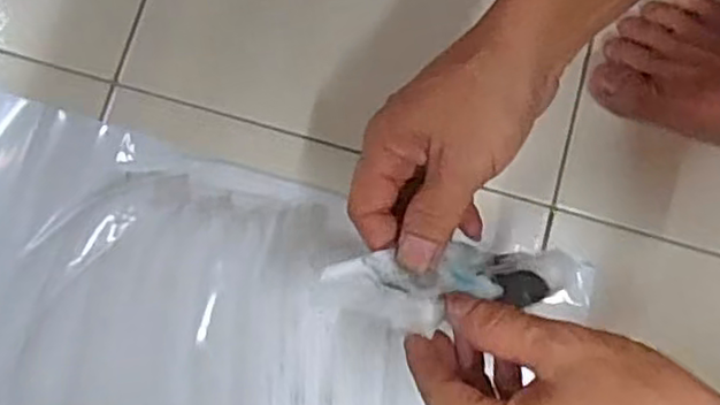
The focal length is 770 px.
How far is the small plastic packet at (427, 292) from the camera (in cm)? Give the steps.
Opposite edges: (337, 304), (587, 267)
Actual size ~ 12.4 cm
Size in pixels = sqrt((587 - 337)**2 + (304 - 267)**2) = 253 px
Distance = focal length * actual size / size in pixels = 770 * 12.4 / 253 = 37.7 cm
